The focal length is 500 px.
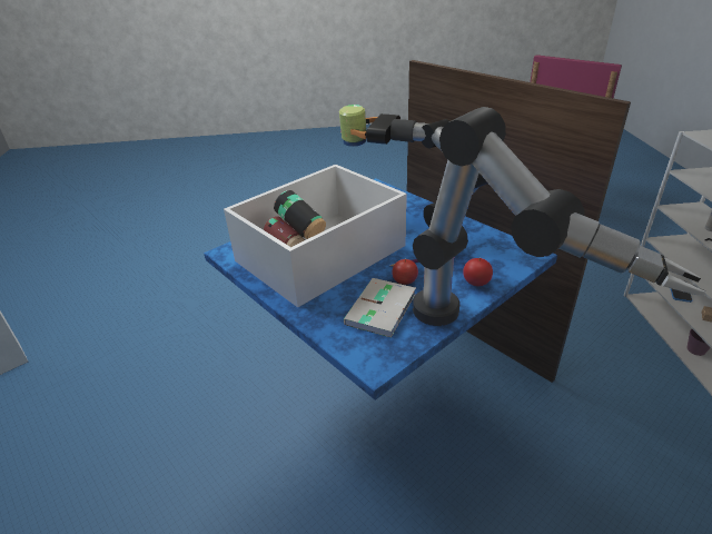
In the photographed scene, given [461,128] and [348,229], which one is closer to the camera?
[461,128]

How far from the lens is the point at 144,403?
73.32 inches

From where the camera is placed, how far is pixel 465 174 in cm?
94.1

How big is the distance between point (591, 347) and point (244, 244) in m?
1.472

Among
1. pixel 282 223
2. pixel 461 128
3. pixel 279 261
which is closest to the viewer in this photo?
pixel 461 128

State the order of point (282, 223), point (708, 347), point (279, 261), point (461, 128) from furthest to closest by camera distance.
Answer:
point (708, 347) > point (282, 223) > point (279, 261) > point (461, 128)

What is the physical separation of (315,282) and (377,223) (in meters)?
0.237

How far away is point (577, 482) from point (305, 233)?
3.734 feet

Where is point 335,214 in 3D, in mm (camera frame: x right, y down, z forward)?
(-68, -173, 1627)

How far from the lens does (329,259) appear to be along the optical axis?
1.260m

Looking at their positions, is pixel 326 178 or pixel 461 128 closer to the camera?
pixel 461 128

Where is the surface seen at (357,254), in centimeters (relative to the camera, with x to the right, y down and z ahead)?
(0.4, -3.4, 132.8)

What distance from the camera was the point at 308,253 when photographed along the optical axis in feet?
3.931

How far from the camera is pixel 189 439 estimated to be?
67.72 inches

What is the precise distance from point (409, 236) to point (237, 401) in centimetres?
91.7

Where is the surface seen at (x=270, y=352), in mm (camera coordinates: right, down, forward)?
(-353, 353, 2058)

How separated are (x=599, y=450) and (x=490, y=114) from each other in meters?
1.261

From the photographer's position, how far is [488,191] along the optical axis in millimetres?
1716

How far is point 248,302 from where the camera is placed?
7.671 feet

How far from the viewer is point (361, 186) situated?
58.54 inches

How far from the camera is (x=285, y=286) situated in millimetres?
1252

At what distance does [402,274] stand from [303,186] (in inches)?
17.13

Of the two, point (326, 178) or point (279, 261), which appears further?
point (326, 178)
